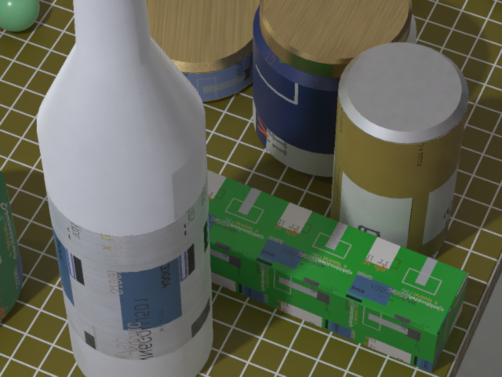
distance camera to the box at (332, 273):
908 millimetres
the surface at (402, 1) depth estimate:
936 millimetres
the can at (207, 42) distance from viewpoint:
1008 millimetres
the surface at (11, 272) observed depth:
916 millimetres
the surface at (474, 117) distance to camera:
1019 millimetres
